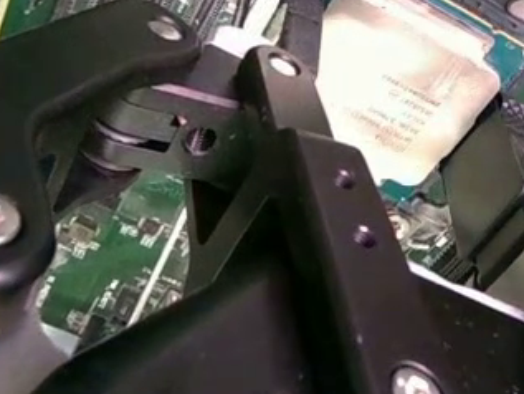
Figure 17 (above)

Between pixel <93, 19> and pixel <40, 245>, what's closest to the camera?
Looks like pixel <40, 245>.

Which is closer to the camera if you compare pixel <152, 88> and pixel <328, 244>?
Pixel <328, 244>, it seems.

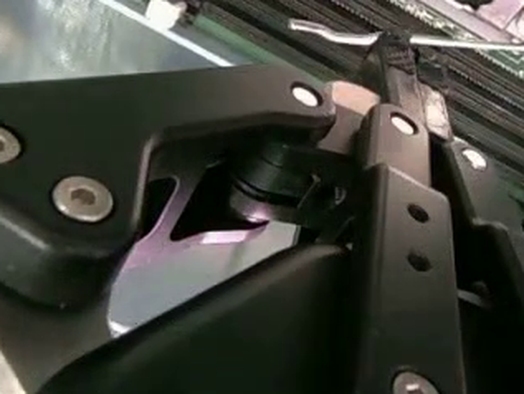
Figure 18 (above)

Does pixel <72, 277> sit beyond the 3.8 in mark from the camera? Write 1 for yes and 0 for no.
0

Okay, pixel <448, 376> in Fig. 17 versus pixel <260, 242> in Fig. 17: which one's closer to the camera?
Closer: pixel <448, 376> in Fig. 17

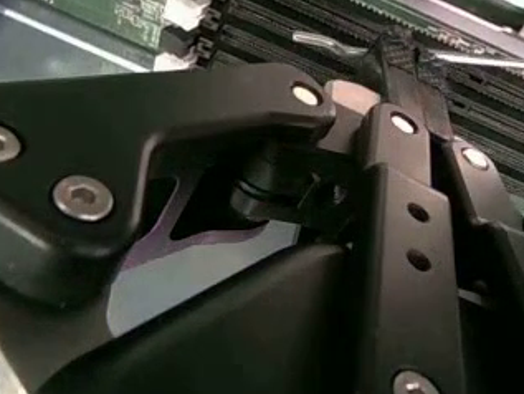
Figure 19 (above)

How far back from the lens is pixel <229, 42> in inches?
Depth: 7 in.

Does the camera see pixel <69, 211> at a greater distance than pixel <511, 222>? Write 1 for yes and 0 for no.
0

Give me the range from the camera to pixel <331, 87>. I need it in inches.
The camera is 5 in from pixel <331, 87>.

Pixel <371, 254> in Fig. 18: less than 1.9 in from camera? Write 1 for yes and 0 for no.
0

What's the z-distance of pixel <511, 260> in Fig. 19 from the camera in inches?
It's about 4 in away.

